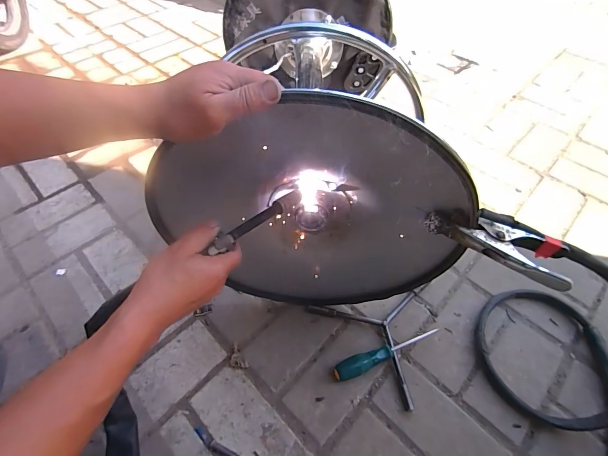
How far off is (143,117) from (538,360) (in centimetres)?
65.9

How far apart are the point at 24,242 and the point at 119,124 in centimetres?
60.1

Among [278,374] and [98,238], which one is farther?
[98,238]

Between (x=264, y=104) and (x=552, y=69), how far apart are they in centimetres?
123.0

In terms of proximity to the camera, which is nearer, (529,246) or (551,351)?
(529,246)

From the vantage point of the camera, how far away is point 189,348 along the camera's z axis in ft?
1.80

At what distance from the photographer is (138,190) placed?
76.4cm

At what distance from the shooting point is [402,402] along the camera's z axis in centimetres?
50.0

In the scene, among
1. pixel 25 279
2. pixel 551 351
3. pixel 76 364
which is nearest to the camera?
pixel 76 364

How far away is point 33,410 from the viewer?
247 mm

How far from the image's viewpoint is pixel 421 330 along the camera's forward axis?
56.4 centimetres

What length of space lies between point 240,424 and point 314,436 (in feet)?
0.36

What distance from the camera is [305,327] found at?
1.868 ft

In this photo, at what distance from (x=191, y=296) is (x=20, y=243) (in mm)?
587

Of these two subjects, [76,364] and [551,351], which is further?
[551,351]

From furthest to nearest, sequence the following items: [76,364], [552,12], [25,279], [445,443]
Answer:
[552,12] → [25,279] → [445,443] → [76,364]

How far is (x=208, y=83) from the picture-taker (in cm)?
25.8

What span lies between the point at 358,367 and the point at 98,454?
38.8 centimetres

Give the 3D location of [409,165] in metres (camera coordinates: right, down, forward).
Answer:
(0.108, -0.064, 0.335)

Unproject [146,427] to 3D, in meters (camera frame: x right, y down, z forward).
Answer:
(-0.233, 0.294, 0.483)

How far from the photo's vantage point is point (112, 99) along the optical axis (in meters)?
0.26

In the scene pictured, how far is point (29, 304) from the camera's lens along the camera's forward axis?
1.958ft

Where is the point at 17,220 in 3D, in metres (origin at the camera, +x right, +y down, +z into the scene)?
(-0.622, -0.016, 0.710)
